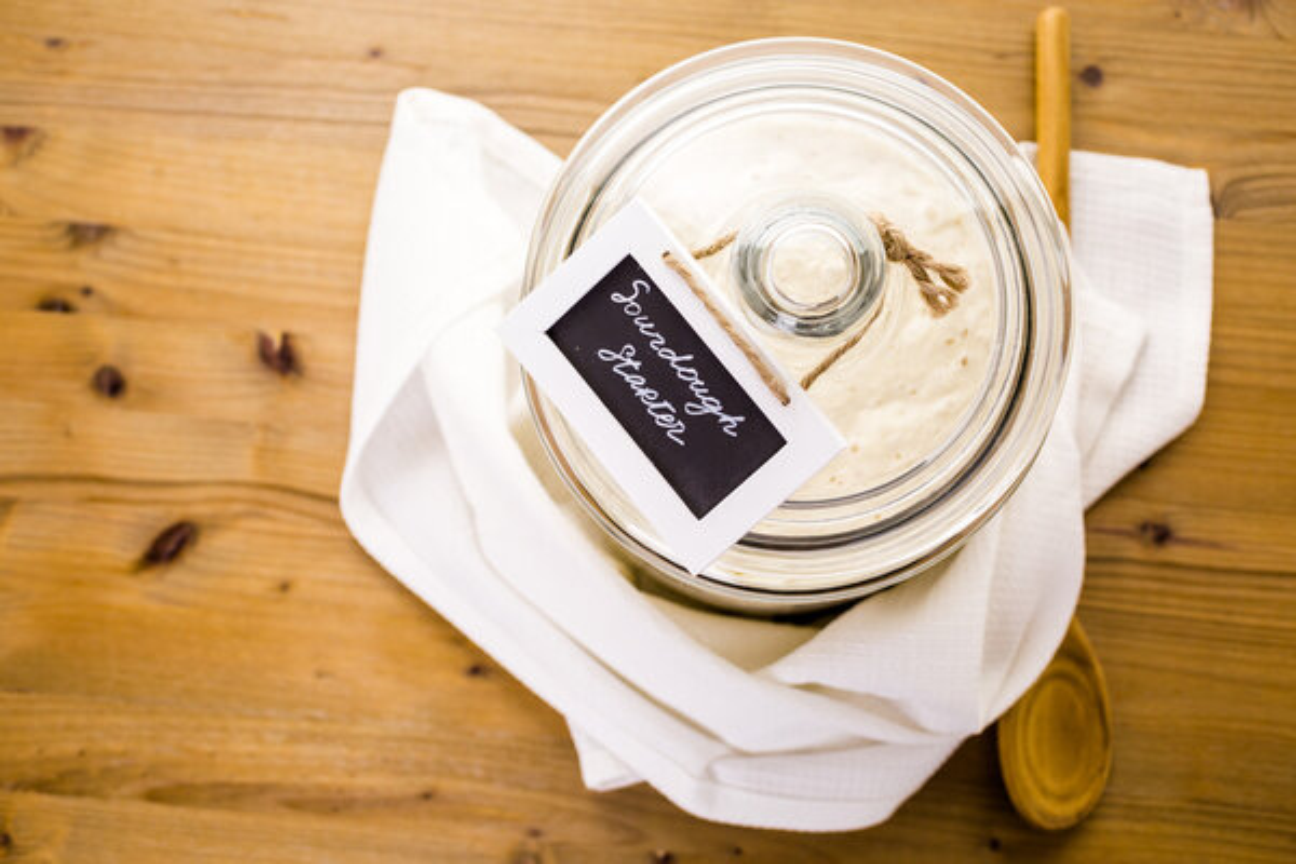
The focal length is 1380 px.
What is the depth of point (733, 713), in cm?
49.3
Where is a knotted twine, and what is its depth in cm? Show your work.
Pixel: (895, 251)
Endpoints: (711, 316), (966, 275)
Size in pixels = √((966 − 711)² + (316 − 275)²) = 258 px
Actual size ≈ 6.9 cm
Distance = focal length × actual size / size in pixels = 1380 × 6.9 / 258 = 36.9 cm
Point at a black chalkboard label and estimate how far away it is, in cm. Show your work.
Pixel: (664, 392)
Endpoints: (564, 262), (763, 517)
Size in pixels = √((763 − 564)² + (517 − 262)²) = 323 px
Actual size ≈ 8.4 cm
Distance = focal length × actual size / size in pixels = 1380 × 8.4 / 323 = 35.9 cm
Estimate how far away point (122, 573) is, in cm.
60.5
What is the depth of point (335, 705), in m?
0.589
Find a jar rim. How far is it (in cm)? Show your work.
Pixel: (1016, 413)
Endpoints: (757, 42), (891, 582)
Size in pixels = √((891 − 757)² + (582 − 42)²) = 556 px
Actual size ≈ 15.9 cm
Distance = focal length × actual size / size in pixels = 1380 × 15.9 / 556 = 39.5 cm
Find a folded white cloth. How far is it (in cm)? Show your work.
Pixel: (672, 655)
Endpoints: (348, 454), (1081, 545)
Size in pixels = √((1081 − 348)² + (545 − 454)²) = 739 px
Actual size ≈ 27.7 cm
Distance = focal length × actual size / size in pixels = 1380 × 27.7 / 739 = 51.7 cm
